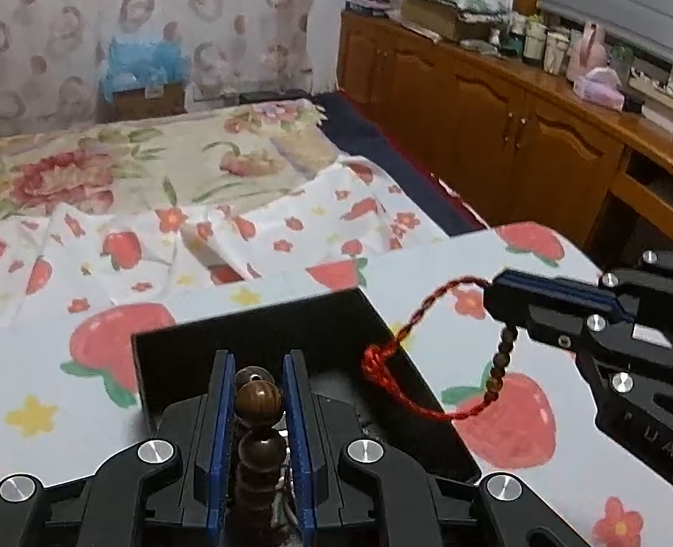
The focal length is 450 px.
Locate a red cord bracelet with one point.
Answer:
[415,370]

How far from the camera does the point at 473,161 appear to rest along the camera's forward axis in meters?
1.582

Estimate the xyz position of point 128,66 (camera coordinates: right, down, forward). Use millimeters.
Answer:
(-850, -878, 1611)

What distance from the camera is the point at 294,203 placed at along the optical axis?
0.876m

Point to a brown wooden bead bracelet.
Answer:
[259, 436]

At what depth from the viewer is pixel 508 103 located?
137.4cm

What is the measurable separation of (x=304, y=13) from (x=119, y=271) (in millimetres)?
1702

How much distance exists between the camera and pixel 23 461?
18.9 cm

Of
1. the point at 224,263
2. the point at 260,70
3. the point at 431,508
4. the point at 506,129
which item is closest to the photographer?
the point at 431,508

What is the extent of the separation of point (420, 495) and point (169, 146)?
1160 mm

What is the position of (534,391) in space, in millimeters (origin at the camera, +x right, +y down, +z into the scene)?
(141, 82, 288)

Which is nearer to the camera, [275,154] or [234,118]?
[275,154]

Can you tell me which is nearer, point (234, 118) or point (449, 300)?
point (449, 300)

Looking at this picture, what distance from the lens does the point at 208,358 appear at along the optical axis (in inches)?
9.03

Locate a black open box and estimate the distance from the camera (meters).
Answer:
[261, 333], 0.237 meters

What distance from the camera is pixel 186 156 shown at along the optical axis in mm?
1060

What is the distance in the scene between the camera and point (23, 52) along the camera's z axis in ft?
4.441

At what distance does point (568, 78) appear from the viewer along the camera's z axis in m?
1.396

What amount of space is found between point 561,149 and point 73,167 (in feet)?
4.539

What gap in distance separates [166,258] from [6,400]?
1.719ft
